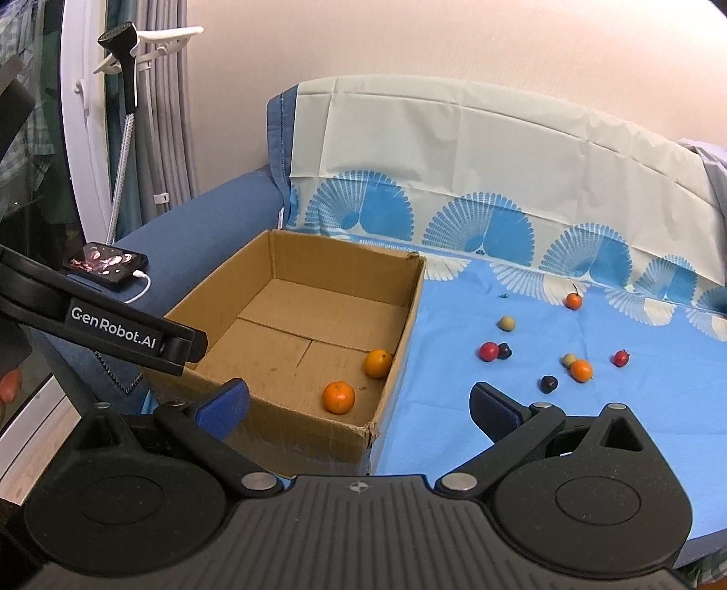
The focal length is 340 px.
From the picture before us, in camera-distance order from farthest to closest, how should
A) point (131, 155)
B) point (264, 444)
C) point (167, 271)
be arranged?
point (131, 155)
point (167, 271)
point (264, 444)

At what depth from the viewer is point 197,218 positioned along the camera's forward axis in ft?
1.884

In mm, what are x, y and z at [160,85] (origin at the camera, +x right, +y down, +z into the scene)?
(-617, -678, 755)

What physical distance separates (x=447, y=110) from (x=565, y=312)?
20.09 inches

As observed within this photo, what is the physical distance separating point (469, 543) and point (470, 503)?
0.033 ft

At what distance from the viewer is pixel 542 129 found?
625mm

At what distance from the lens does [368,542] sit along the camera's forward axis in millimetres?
42

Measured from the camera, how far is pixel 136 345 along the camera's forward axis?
0.123 m

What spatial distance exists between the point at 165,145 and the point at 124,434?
1.126 m

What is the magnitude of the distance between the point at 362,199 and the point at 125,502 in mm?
790

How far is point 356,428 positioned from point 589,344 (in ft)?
1.690

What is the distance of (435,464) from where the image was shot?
37.0 centimetres

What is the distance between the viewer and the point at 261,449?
330 millimetres

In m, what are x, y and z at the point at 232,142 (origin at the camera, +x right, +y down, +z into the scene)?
(-0.425, -0.540, 0.985)

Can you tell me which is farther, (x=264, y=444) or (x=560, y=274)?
(x=560, y=274)

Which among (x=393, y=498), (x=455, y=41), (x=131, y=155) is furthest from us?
(x=131, y=155)

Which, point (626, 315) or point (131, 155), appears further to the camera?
point (131, 155)

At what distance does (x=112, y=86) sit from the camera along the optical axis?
64.7 centimetres

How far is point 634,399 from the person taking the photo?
423mm

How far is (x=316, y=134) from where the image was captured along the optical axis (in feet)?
2.423

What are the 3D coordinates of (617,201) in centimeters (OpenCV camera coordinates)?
(62.8, -25.3, 63.1)

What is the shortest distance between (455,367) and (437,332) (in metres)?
0.084

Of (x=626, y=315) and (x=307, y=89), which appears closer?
(x=626, y=315)
